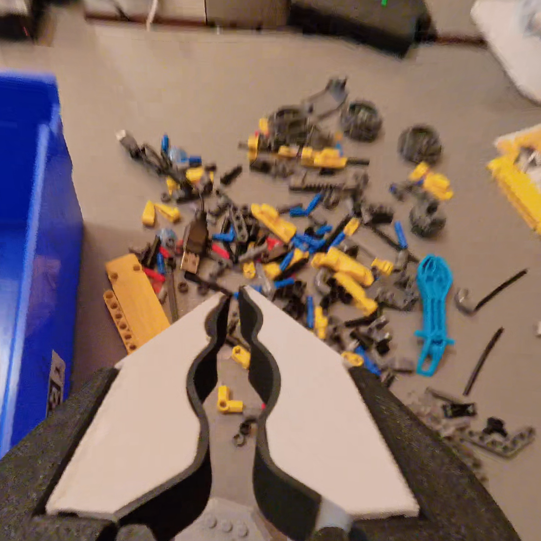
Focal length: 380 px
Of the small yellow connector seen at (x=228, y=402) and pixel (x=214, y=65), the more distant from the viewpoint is pixel (x=214, y=65).
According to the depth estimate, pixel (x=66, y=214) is 22.0 centimetres from the camera.
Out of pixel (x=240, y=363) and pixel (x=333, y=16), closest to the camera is pixel (x=240, y=363).
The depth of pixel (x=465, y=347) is 28.3 centimetres.
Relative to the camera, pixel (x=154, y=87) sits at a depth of 36.4 centimetres.
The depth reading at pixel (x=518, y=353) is 28.8 centimetres.
